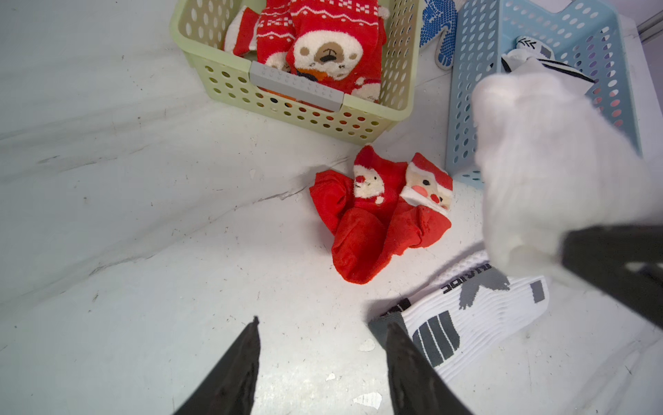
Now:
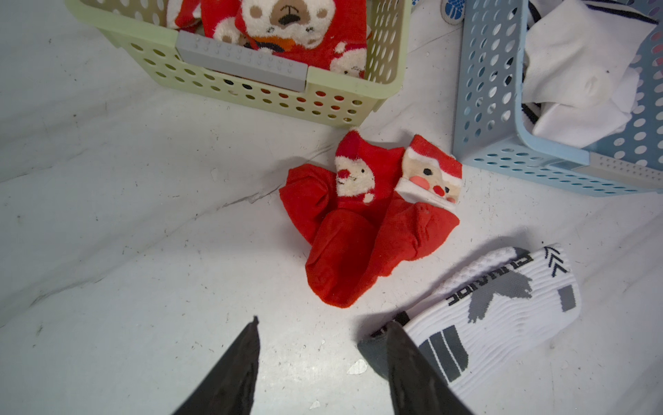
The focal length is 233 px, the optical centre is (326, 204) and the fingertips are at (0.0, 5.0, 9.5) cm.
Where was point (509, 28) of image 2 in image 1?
[488, 77]
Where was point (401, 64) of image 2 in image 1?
[411, 96]
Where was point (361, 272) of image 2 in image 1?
[375, 257]
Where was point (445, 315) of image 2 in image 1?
[440, 301]
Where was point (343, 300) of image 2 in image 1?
[362, 277]
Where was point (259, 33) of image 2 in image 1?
[303, 66]
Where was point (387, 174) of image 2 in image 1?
[394, 182]
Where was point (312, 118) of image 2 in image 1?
[334, 134]
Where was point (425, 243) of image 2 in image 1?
[427, 234]
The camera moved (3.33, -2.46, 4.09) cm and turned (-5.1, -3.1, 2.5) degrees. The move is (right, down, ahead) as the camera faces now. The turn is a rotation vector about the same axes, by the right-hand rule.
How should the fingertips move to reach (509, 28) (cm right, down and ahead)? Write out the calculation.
Same point in image 1: (488, 77)
Lens distortion: small
Without the rotation = (488, 77) rotated by (5.1, 3.1, -2.5) degrees = (511, 34)
Shift in y = 34 − 28 = 6 px, too small to triangulate
Depth by eye ≈ 19.9 cm
Right of the camera ≈ 15.7 cm
Down from the camera ≈ -14.1 cm
From the fingertips = (right, down, depth) − fingertips = (15.7, -14.1, 19.9) − (0.0, 5.0, 9.5) = (15.7, -19.1, 10.4) cm
Is that point where the fingertips would close? no
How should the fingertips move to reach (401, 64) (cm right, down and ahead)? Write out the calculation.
Same point in image 1: (411, 96)
Lens distortion: small
Without the rotation = (411, 96) rotated by (5.1, 3.1, -2.5) degrees = (425, 63)
Shift in x = 425 − 401 = 24 px
Pixels from centre = 425 − 326 = 99 px
Depth = (focal length × move right − pixels from centre × move ahead) / shift = (233 × 3.33 − 99 × 4.09) / 24 = (775.89 − 404.91) / 24 = 370.98 / 24 = 15.5 cm
Right of the camera ≈ 5.0 cm
Down from the camera ≈ -8.7 cm
From the fingertips = (right, down, depth) − fingertips = (5.0, -8.7, 15.5) − (0.0, 5.0, 9.5) = (5.0, -13.7, 6.0) cm
Is that point where the fingertips would close? no
